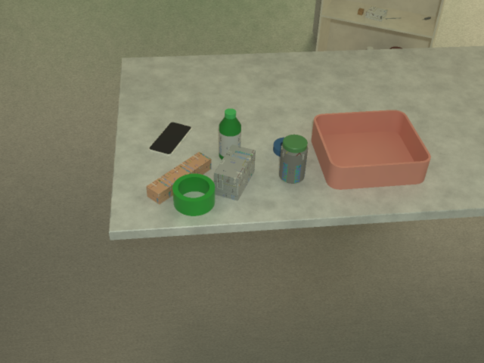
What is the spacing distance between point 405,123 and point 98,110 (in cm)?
198.1

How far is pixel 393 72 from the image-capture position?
1967 millimetres

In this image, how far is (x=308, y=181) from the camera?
5.051 ft

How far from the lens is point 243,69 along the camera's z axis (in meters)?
1.96

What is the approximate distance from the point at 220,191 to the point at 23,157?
5.668ft

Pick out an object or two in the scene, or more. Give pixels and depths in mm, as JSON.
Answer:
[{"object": "box", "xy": [167, 180], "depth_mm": 1473}, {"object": "jar", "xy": [293, 159], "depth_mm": 1470}]

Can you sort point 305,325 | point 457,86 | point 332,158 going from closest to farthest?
point 332,158 → point 457,86 → point 305,325

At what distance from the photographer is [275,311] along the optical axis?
222.6 cm

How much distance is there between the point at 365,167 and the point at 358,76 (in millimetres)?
561

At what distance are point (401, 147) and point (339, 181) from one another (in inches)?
10.56

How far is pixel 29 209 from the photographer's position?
260.2cm

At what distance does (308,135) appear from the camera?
1.69 meters

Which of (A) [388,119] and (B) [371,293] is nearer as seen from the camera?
(A) [388,119]

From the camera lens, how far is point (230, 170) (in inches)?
57.11

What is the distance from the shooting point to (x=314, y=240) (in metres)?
2.51

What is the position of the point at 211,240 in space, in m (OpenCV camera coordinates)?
(-0.128, 0.245, 2.493)

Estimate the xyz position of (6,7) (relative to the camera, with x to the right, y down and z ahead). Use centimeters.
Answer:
(-162.9, -120.5, 411.6)

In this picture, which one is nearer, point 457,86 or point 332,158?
point 332,158
